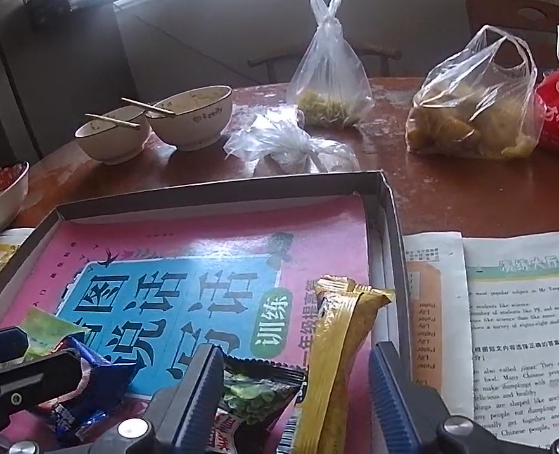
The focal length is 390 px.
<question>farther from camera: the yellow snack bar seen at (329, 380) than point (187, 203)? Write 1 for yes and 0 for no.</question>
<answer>0</answer>
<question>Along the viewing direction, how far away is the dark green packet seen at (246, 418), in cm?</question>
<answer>I'd estimate 14.8 centimetres.</answer>
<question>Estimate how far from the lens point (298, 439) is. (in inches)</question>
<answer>Approximately 5.1 inches.</answer>
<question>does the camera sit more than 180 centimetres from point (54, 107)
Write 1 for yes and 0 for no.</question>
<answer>0</answer>
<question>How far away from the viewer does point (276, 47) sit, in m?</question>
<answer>Estimated at 1.205 metres.</answer>
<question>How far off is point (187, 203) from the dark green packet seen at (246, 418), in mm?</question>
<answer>That's roughly 203 millimetres.</answer>
